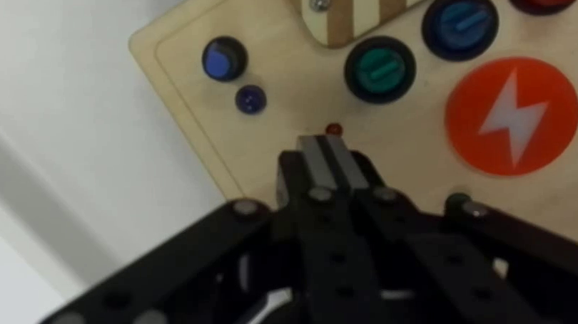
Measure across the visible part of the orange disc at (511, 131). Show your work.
Actual size ≈ 3.9 cm
Edges: (511, 57), (511, 175)
Size in the image = 175 − 57 = 118 px
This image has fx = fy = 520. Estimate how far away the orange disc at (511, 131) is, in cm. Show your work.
Depth = focal length × actual size / size in the image = 520 × 3.9 / 118 = 17.2 cm
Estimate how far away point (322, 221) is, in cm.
11.9
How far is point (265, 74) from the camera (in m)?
0.178
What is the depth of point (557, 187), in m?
0.171
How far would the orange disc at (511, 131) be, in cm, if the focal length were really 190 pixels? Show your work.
Depth = focal length × actual size / size in the image = 190 × 3.9 / 118 = 6.3 cm
